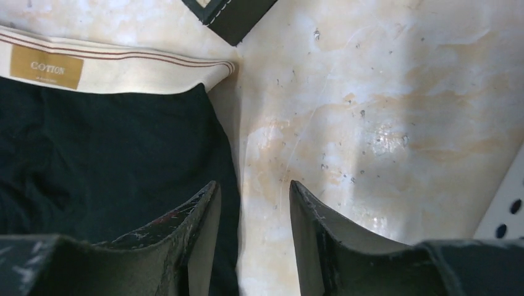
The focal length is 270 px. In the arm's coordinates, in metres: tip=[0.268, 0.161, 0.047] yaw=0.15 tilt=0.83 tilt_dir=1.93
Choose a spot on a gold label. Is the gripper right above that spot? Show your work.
Gold label: pixel (39, 66)
Spot straight below the gripper: (267, 176)
Error right in the picture ≈ -0.174 m
Error up in the picture ≈ 0.080 m
Picture right, in the arm's axes = (cos(yaw), sin(yaw)) = (cos(0.15), sin(0.15)) = (0.989, 0.149)
Picture up, in the arm's axes = (-sin(yaw), cos(yaw)) = (-0.149, 0.989)
Move = error right × picture right + error up × picture up = -0.174 × (0.989, 0.149) + 0.080 × (-0.149, 0.989) = (-0.184, 0.053) m
Goal = tip + move = (0.268, 0.161) + (-0.184, 0.053) = (0.084, 0.214) m
Length of the move = √((-0.184)² + 0.053²) = 0.191 m
Lined up (within 0.02 m)? 0.191 ≥ 0.02, so no
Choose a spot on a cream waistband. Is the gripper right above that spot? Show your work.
Cream waistband: pixel (59, 63)
Spot straight below the gripper: (267, 176)
Error right in the picture ≈ -0.161 m
Error up in the picture ≈ 0.082 m
Picture right, in the arm's axes = (cos(yaw), sin(yaw)) = (cos(0.15), sin(0.15)) = (0.989, 0.149)
Picture up, in the arm's axes = (-sin(yaw), cos(yaw)) = (-0.149, 0.989)
Move = error right × picture right + error up × picture up = -0.161 × (0.989, 0.149) + 0.082 × (-0.149, 0.989) = (-0.171, 0.057) m
Goal = tip + move = (0.268, 0.161) + (-0.171, 0.057) = (0.097, 0.218) m
Length of the move = √((-0.171)² + 0.057²) = 0.180 m
Lined up (within 0.02 m)? 0.180 ≥ 0.02, so no
